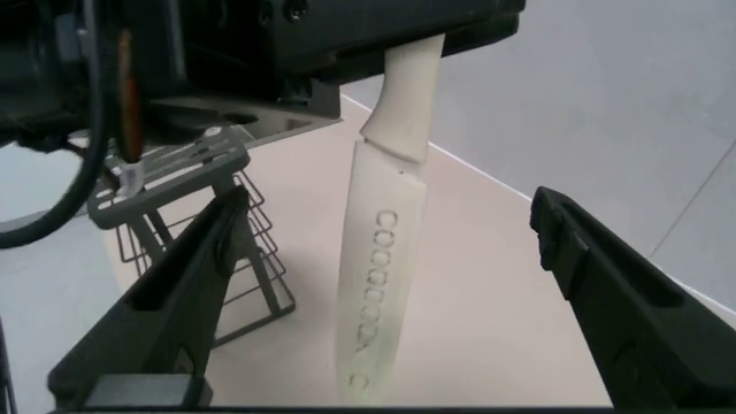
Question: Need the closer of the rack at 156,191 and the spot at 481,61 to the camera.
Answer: I'd say the rack at 156,191.

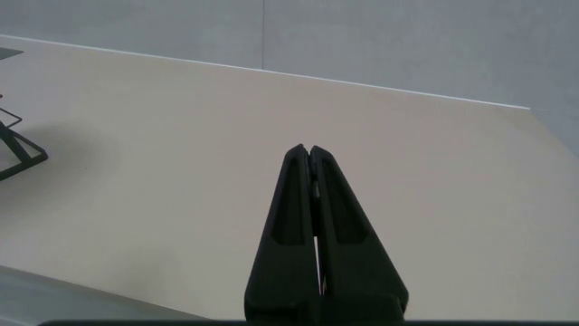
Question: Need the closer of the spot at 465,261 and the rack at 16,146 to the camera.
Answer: I'd say the spot at 465,261.

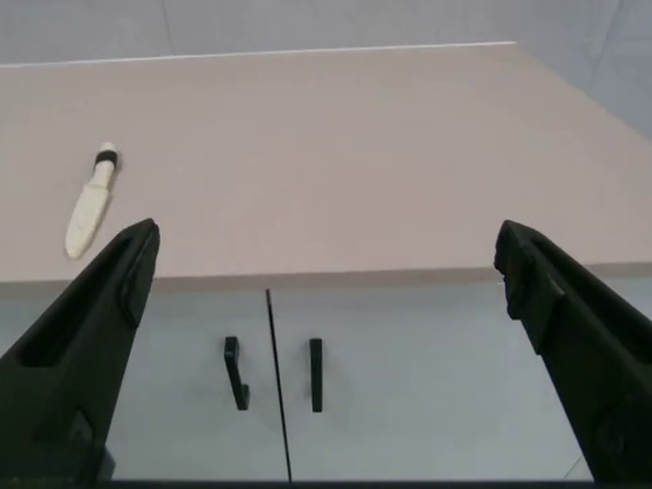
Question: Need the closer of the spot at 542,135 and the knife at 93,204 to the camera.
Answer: I'd say the knife at 93,204.

